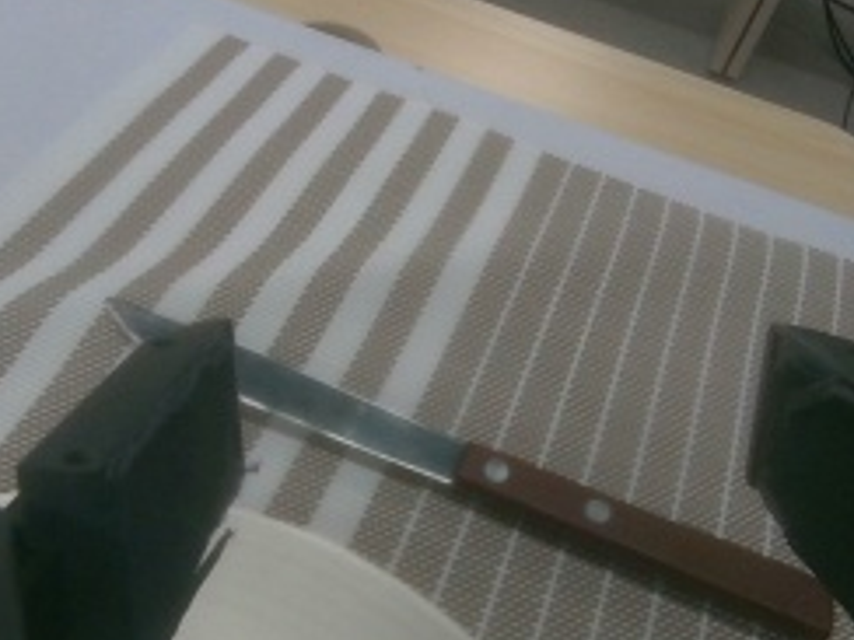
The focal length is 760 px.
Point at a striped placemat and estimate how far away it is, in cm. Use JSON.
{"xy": [470, 278], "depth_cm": 24.7}
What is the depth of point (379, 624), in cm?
14.7
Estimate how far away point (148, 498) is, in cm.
7.0
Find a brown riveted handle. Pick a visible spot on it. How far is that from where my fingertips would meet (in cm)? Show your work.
Where the fingertips would meet: at (485, 362), depth ≈ 11.2 cm
Brown riveted handle: at (768, 589), depth ≈ 18.9 cm
Ahead = object depth − fingertip depth = 18.9 − 11.2 = 7.7 cm
Right of the fingertips ≈ 7.7 cm
Down from the fingertips ≈ 6.1 cm
Distance = √(ahead² + right² + down²) = √(7.7² + 7.7² + 6.1²) = 12.5 cm
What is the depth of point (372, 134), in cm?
28.4
